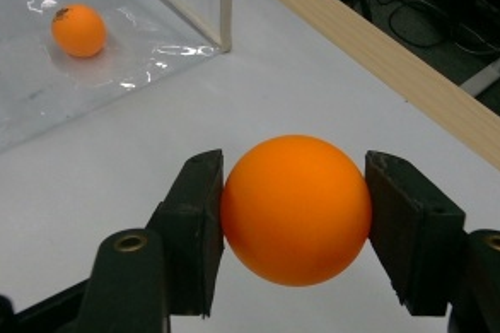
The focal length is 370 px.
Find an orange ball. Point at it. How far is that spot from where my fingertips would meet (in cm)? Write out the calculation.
Where the fingertips would meet: pixel (293, 179), depth: about 11.2 cm
Orange ball: pixel (77, 24), depth: about 28.1 cm
Ahead = object depth - fingertip depth = 28.1 - 11.2 = 16.9 cm
Right of the fingertips: about -15.1 cm
Down from the fingertips: about -10.8 cm
Distance = sqrt(ahead^2 + right^2 + down^2) = sqrt(16.9^2 + (-15.1)^2 + (-10.8)^2) = 25.1 cm
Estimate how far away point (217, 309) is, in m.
0.214
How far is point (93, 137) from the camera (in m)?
0.265
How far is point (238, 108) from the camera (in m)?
0.305
